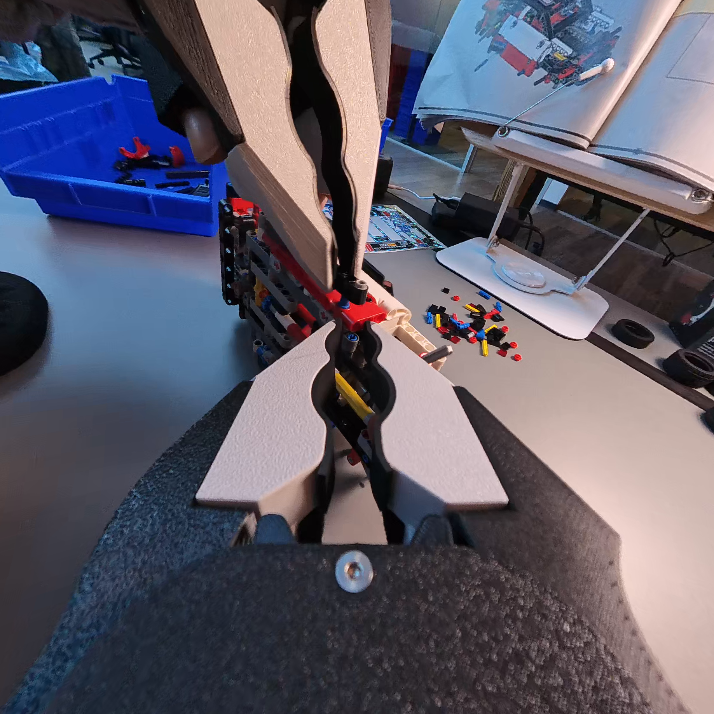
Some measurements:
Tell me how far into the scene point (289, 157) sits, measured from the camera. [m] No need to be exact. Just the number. 0.11
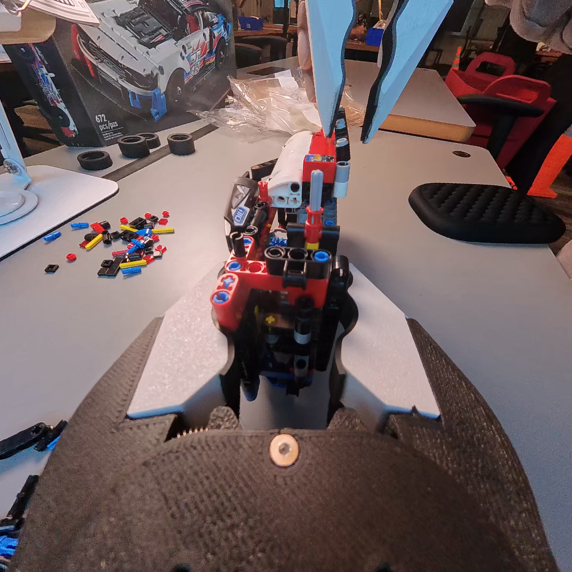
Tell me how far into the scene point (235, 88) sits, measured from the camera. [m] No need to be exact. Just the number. 0.50
